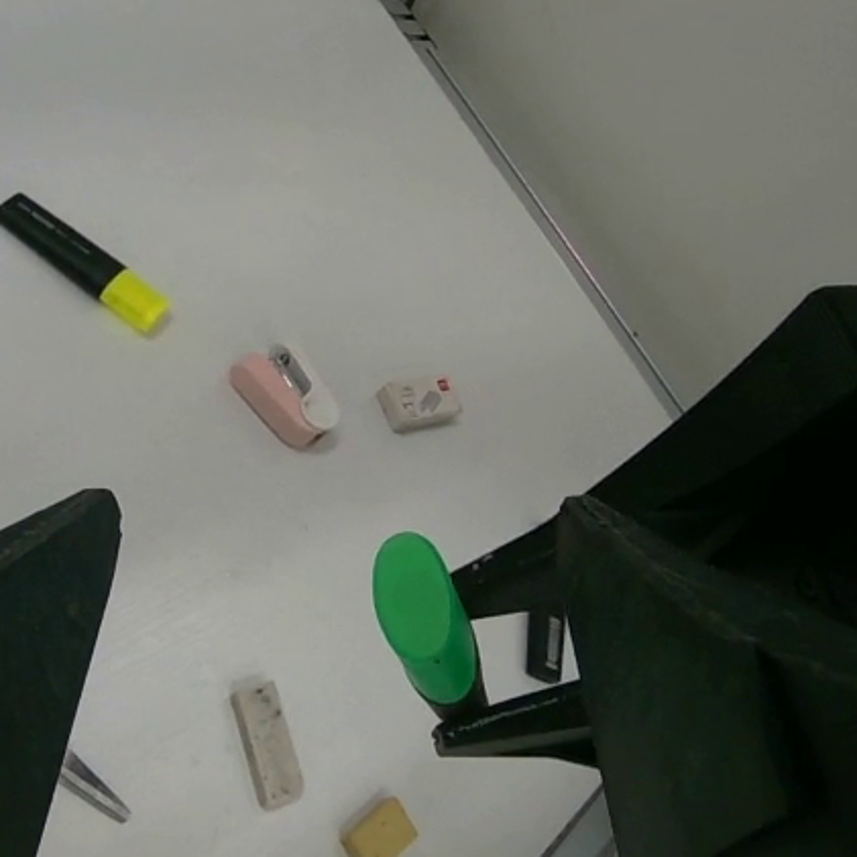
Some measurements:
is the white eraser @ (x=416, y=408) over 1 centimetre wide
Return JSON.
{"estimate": true}
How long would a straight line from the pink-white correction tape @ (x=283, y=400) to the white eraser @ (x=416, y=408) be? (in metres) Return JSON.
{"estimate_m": 0.103}
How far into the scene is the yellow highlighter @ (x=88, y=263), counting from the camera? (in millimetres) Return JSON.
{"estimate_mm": 441}
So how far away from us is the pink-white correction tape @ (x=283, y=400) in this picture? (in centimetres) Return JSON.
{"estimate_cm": 45.7}
